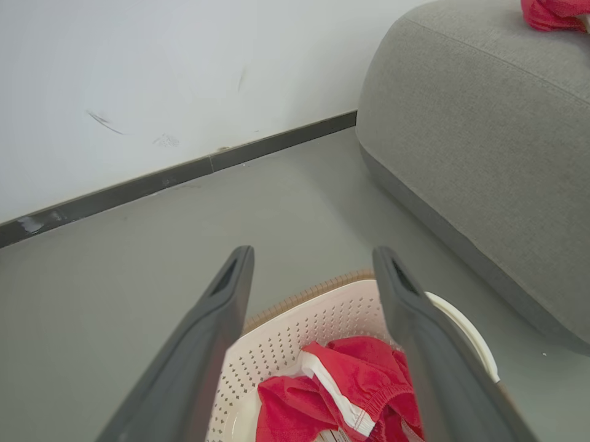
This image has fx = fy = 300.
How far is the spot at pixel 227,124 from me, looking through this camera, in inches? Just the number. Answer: 26.6
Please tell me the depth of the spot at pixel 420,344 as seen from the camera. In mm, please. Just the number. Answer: 64
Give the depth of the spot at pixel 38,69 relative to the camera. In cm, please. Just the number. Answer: 46.6
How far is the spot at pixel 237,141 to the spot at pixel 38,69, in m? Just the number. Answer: 0.357
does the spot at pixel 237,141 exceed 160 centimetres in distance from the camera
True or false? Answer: False
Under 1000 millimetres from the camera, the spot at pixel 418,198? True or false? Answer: True
